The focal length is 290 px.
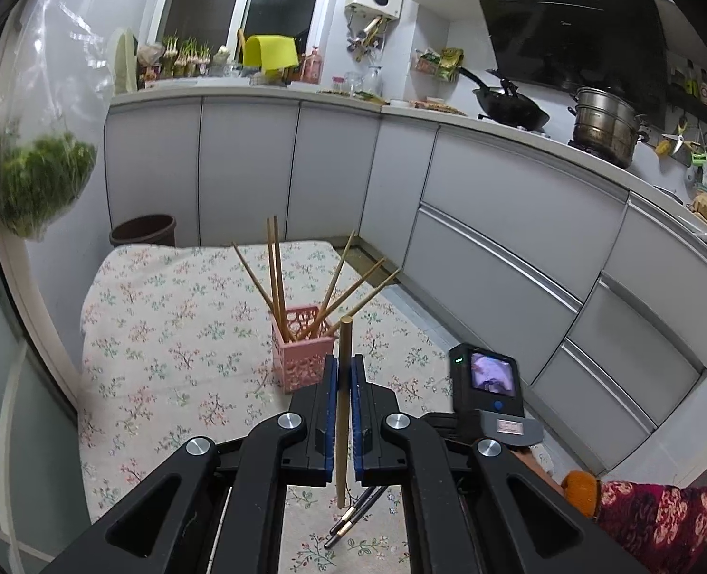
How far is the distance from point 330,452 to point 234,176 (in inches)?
47.10

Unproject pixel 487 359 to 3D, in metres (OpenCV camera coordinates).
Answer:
(0.141, 0.076, 0.278)

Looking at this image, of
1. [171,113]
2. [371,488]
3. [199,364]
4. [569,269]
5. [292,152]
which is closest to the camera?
[371,488]

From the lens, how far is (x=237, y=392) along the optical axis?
0.370m

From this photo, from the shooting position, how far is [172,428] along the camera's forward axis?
29.1 cm

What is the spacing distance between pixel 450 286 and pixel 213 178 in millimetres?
1009

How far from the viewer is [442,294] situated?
108.6cm

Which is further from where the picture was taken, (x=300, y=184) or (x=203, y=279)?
(x=300, y=184)

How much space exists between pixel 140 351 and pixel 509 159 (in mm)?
1015

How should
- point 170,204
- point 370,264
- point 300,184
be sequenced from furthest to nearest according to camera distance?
point 370,264 → point 300,184 → point 170,204

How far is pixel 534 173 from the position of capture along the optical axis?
26.44 inches

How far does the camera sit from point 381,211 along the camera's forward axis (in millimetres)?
1342

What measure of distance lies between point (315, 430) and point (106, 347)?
474 mm

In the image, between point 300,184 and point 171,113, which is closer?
point 171,113

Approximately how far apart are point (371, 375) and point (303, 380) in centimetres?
11.2

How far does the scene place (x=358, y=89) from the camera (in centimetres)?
135.8

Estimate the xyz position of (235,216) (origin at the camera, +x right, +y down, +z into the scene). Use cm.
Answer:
(-50.1, -30.3, 115.1)

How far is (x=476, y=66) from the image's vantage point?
47.17 inches

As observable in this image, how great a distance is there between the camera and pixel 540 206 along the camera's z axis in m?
0.678

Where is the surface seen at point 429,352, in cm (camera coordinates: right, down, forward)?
(13.8, 11.8, 51.1)

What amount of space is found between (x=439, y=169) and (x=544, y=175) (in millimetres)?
424

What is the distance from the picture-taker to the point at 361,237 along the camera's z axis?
1.522 meters

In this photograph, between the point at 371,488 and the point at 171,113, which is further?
the point at 171,113
